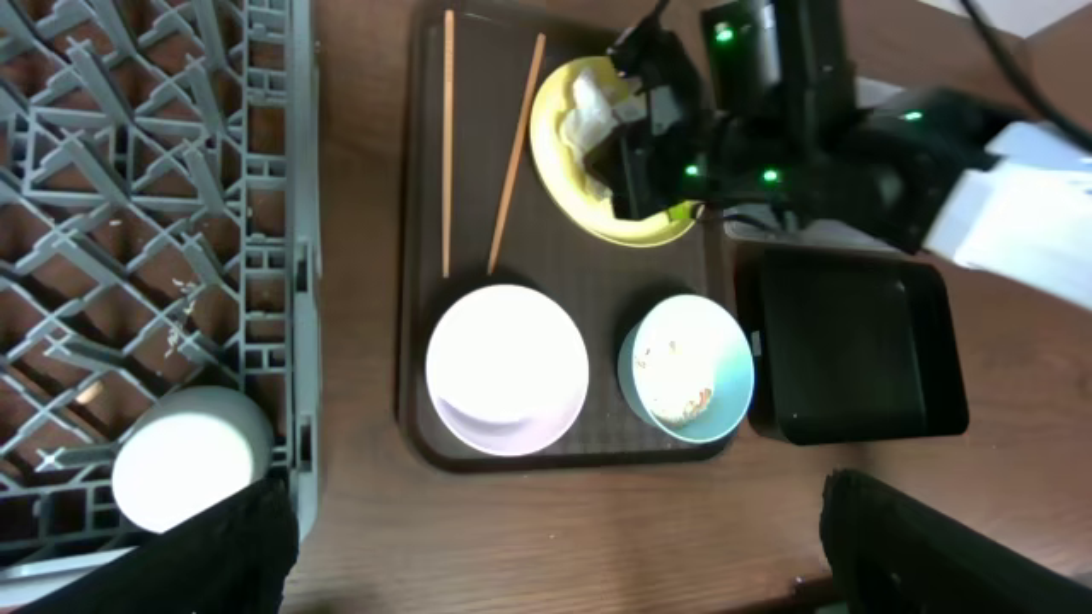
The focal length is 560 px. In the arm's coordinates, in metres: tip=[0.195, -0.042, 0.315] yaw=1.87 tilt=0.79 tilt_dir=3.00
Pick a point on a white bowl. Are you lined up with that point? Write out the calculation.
White bowl: pixel (505, 359)
Going straight down, the gripper lands at: (362, 456)
Offset right in the picture ≈ 0.099 m
Offset up in the picture ≈ 0.073 m
Picture right, in the arm's axes = (cos(yaw), sin(yaw)) = (cos(1.87), sin(1.87)) = (-0.295, 0.956)
Picture up, in the arm's axes = (-sin(yaw), cos(yaw)) = (-0.956, -0.295)
Move = offset right × picture right + offset up × picture up = 0.099 × (-0.295, 0.956) + 0.073 × (-0.956, -0.295) = (-0.099, 0.073) m
New position = tip + move = (0.195, -0.042) + (-0.099, 0.073) = (0.096, 0.031) m
Distance to move = √((-0.099)² + 0.073²) = 0.123 m
Lined up (within 0.02 m)? 0.123 ≥ 0.02, so no
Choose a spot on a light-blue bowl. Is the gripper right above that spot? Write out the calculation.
Light-blue bowl: pixel (688, 318)
Going straight down, the gripper lands at: (362, 456)
Offset right in the picture ≈ 0.260 m
Offset up in the picture ≈ 0.118 m
Picture right, in the arm's axes = (cos(yaw), sin(yaw)) = (cos(1.87), sin(1.87)) = (-0.295, 0.956)
Picture up, in the arm's axes = (-sin(yaw), cos(yaw)) = (-0.956, -0.295)
Move = offset right × picture right + offset up × picture up = 0.260 × (-0.295, 0.956) + 0.118 × (-0.956, -0.295) = (-0.190, 0.214) m
New position = tip + move = (0.195, -0.042) + (-0.190, 0.214) = (0.005, 0.172) m
Distance to move = √((-0.190)² + 0.214²) = 0.286 m
Lined up (within 0.02 m)? 0.286 ≥ 0.02, so no
